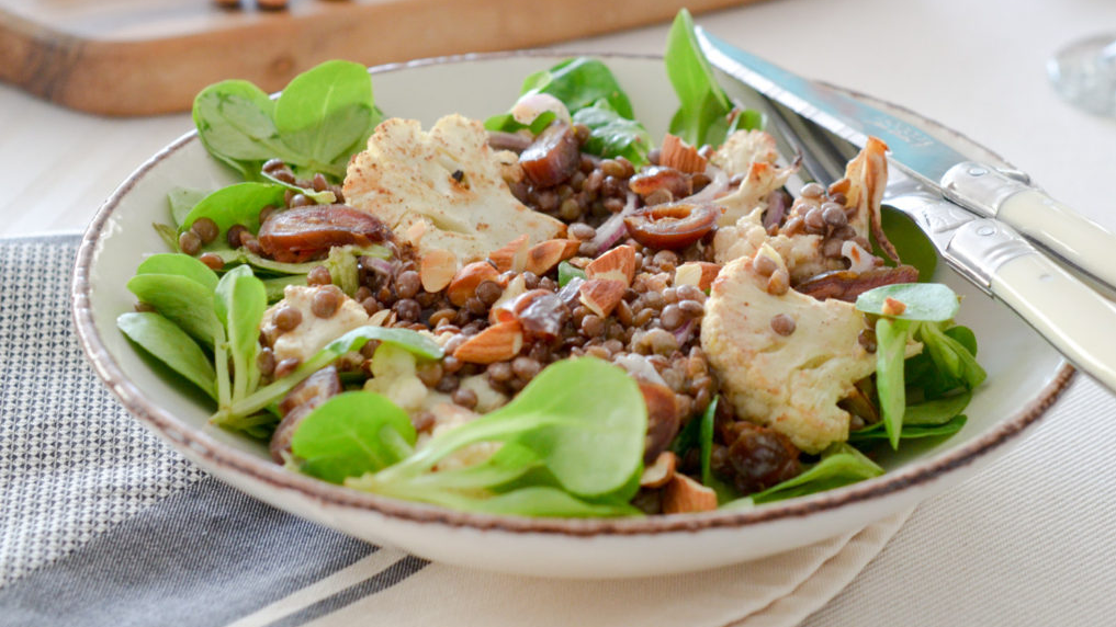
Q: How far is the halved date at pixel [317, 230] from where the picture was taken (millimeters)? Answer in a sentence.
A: The halved date at pixel [317, 230] appears at a camera distance of 467 mm.
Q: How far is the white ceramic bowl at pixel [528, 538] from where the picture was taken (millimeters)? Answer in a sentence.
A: The white ceramic bowl at pixel [528, 538] appears at a camera distance of 367 mm.
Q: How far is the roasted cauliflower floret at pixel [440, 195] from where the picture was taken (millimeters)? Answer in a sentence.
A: The roasted cauliflower floret at pixel [440, 195] appears at a camera distance of 485 mm.
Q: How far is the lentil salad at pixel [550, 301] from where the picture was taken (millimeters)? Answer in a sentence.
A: The lentil salad at pixel [550, 301] appears at a camera distance of 434 mm.
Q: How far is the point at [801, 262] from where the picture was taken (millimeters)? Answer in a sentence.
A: The point at [801, 262] appears at a camera distance of 461 mm.
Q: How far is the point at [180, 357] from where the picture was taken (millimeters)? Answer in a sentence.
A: The point at [180, 357] appears at a camera distance of 428 mm.
